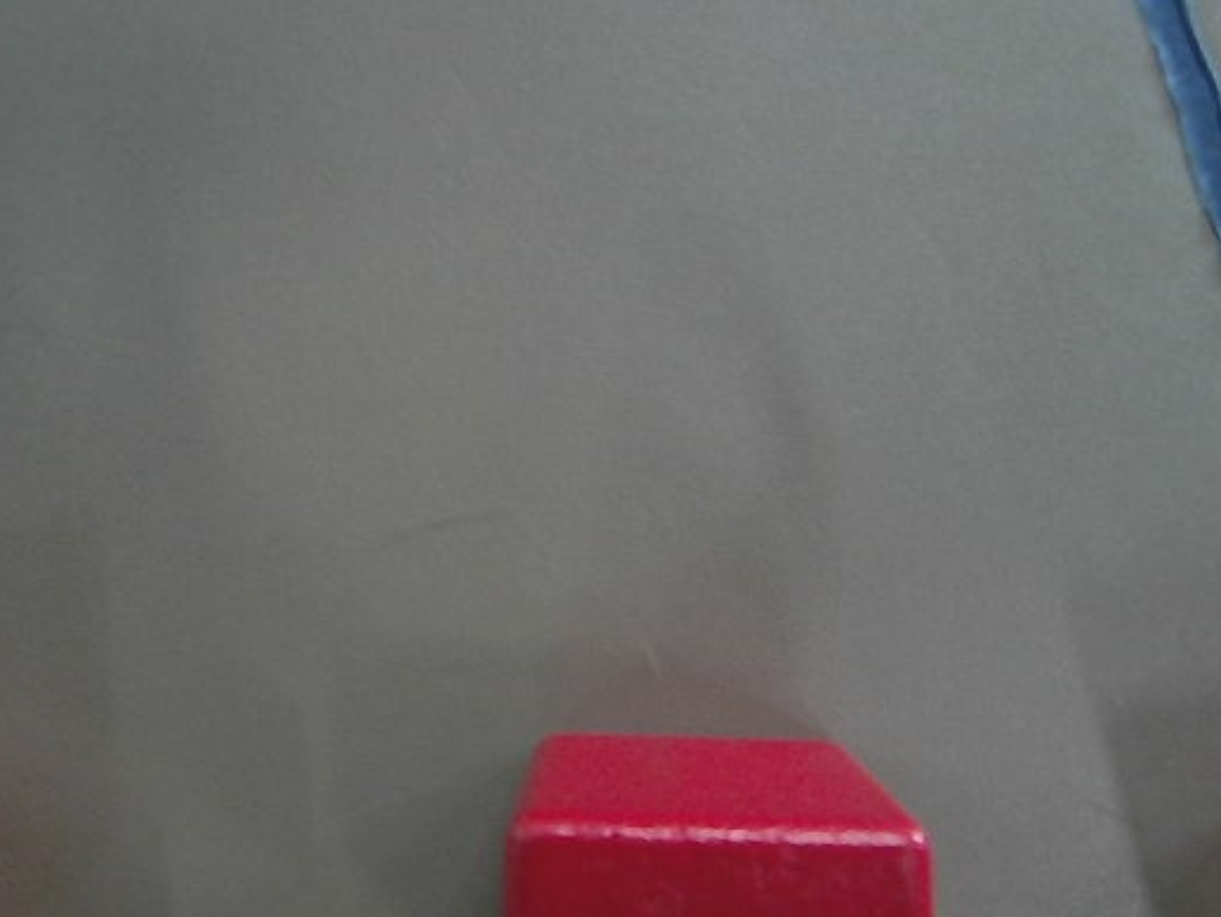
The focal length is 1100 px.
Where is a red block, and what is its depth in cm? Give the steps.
Position in the image: (642, 835)
Edges: (510, 838), (925, 838)
Span in pixels = 925 - 510 = 415 px
Physical span ≈ 4.8 cm
Distance from the camera = focal length · physical span / span in pixels = 1100 · 4.8 / 415 = 12.7 cm
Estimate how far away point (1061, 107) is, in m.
0.188
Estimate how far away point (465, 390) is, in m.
0.185
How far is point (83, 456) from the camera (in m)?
0.185
